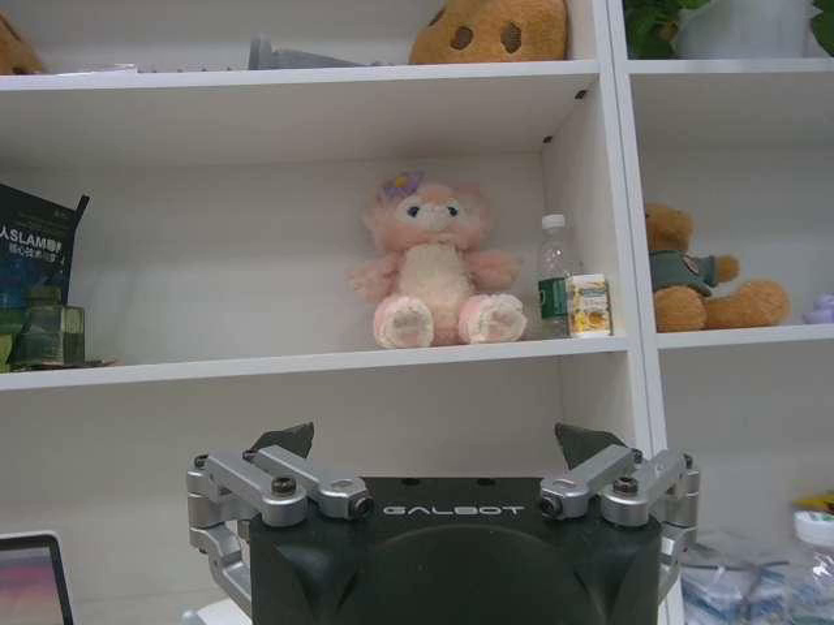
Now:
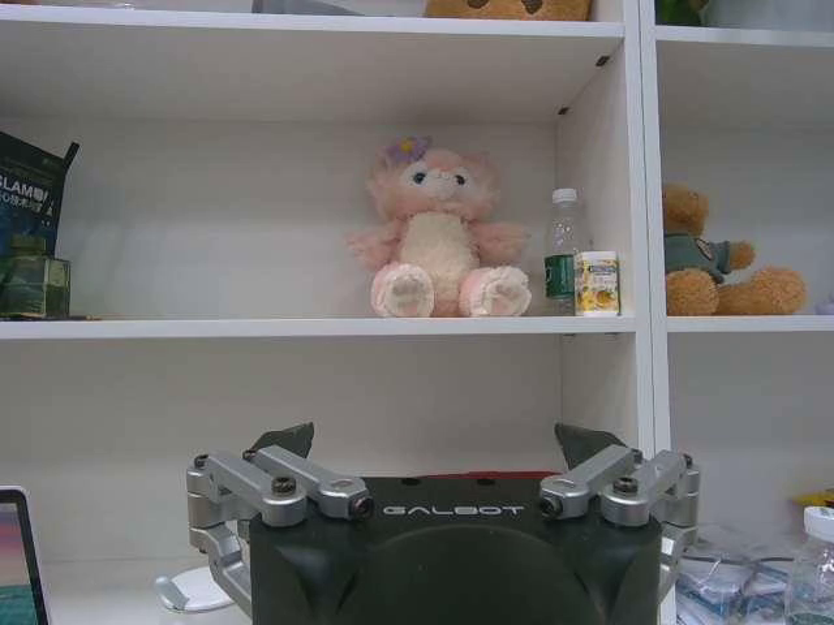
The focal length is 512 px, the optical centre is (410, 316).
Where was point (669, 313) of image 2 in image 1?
[658, 330]
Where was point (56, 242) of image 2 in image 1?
[69, 291]
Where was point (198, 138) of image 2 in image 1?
[201, 183]
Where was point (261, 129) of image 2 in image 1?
[260, 172]
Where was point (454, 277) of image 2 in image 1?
[451, 306]
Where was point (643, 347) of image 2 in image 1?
[635, 364]
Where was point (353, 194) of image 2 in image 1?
[351, 229]
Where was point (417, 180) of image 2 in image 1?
[412, 213]
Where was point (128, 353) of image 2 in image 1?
[141, 393]
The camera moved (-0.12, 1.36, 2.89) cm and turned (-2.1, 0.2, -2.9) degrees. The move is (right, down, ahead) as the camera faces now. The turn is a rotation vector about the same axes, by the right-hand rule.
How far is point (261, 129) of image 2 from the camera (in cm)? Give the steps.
Match in image 1: (260, 172)
Lens distortion: small
With the camera's turn undone = (260, 172) rotated by (2.1, -0.2, 2.9) degrees = (264, 144)
Disparity in y = 144 - 129 = 15 px
Pixels from centre = 144 - 316 = -172 px
Depth = (focal length * move down - pixels from centre * move ahead) / disparity = (512 * 1.36 - (-172) * 2.89) / 15 = (696.32 - (-497.08)) / 15 = 1193.4 / 15 = 79.6 cm
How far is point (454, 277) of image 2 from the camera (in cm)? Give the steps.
Match in image 1: (451, 306)
Lens distortion: small
With the camera's turn undone = (451, 306) rotated by (2.1, -0.2, 2.9) degrees = (450, 289)
Disparity in y = 289 - 277 = 12 px
Pixels from centre = 289 - 316 = -27 px
Depth = (focal length * move down - pixels from centre * move ahead) / disparity = (512 * 1.36 - (-27) * 2.89) / 12 = (696.32 - (-78.03)) / 12 = 774.35 / 12 = 64.5 cm
